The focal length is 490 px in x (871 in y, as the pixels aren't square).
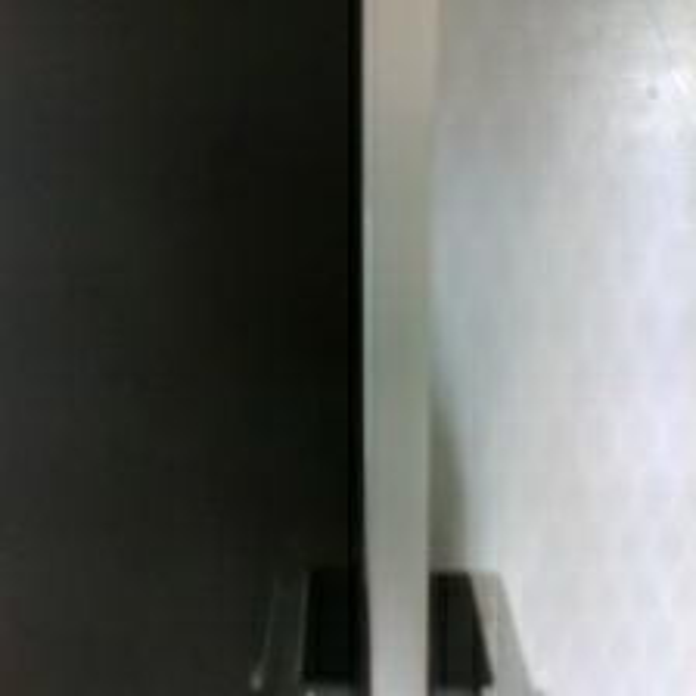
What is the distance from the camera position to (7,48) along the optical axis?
10.5 cm

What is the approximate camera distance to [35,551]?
0.12 m

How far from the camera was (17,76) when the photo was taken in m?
0.11

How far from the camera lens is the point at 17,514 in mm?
121
